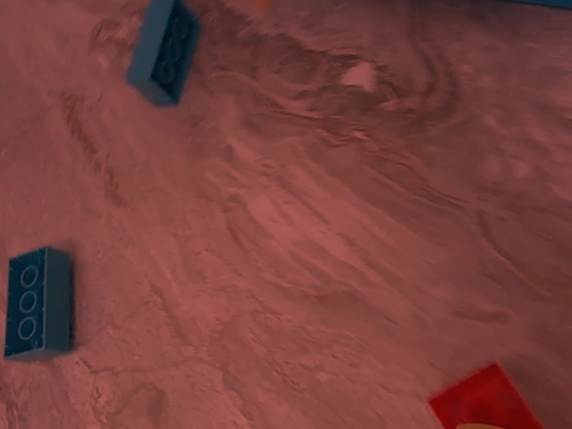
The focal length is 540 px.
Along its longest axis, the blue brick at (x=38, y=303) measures 0.067 meters.
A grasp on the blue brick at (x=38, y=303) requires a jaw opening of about 0.039 meters.
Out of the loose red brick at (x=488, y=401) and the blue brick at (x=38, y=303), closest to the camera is the loose red brick.
